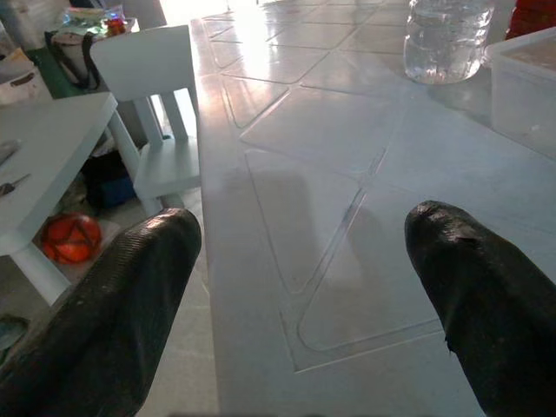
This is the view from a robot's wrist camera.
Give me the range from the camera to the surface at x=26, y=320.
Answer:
about 101.6 centimetres
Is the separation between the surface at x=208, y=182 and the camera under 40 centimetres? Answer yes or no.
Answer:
yes
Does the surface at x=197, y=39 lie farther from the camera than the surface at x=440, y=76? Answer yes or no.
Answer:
yes
